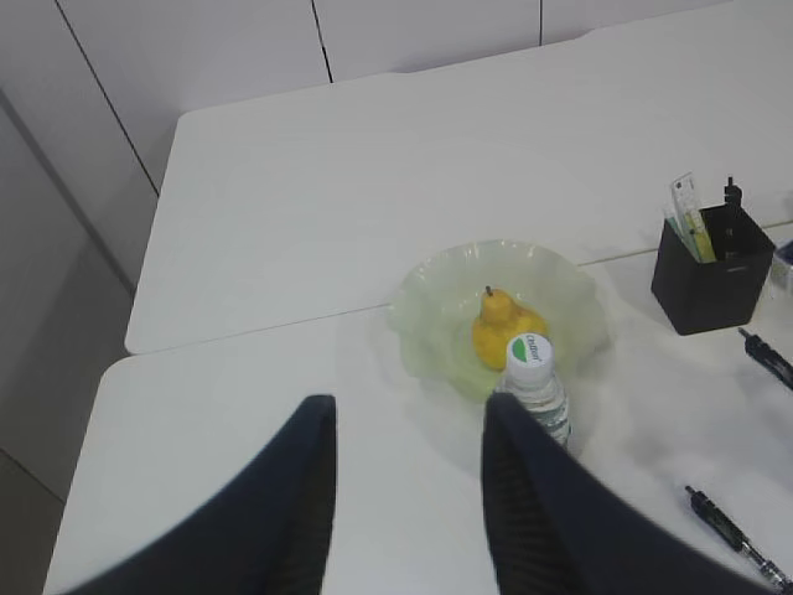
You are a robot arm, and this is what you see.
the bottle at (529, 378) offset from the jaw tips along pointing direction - 0.265 m
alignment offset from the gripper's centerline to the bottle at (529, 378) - right 0.087 m; down 0.142 m
